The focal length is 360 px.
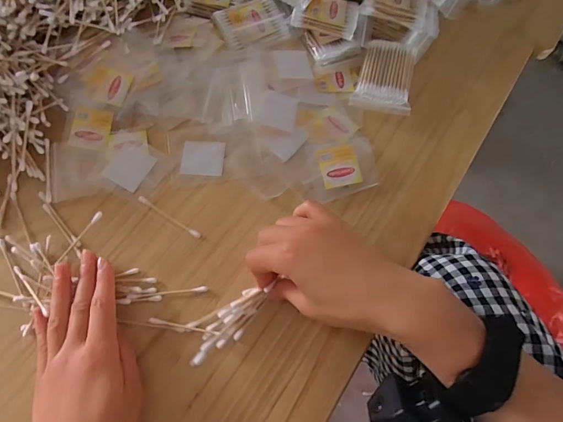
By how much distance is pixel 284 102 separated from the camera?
0.382 meters

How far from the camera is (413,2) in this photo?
0.413m

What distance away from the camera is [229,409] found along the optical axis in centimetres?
28.6

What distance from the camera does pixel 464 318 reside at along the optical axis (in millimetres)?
237

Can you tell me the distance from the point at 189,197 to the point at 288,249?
0.137 meters

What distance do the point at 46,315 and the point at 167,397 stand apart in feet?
0.374

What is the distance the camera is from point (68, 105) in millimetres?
361

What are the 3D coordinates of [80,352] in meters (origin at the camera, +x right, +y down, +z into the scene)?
(-0.143, 0.101, 0.259)

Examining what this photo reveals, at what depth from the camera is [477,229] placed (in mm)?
617

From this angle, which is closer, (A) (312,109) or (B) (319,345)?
(B) (319,345)

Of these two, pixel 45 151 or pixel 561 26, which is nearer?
pixel 45 151

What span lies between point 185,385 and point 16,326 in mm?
145

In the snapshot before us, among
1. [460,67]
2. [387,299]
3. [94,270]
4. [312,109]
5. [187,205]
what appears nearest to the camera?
[387,299]

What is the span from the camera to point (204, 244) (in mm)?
331

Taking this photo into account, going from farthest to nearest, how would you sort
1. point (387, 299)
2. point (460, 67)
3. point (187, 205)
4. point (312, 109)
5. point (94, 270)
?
point (460, 67)
point (312, 109)
point (187, 205)
point (94, 270)
point (387, 299)

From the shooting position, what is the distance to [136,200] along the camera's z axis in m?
0.340

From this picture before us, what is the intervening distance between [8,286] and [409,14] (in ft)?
1.581

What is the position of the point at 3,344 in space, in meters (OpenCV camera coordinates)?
(-0.220, 0.106, 0.287)

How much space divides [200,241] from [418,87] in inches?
11.78

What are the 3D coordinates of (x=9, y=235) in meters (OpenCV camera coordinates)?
(-0.237, 0.021, 0.315)

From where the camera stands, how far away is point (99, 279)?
296 millimetres

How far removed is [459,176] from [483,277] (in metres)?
0.118
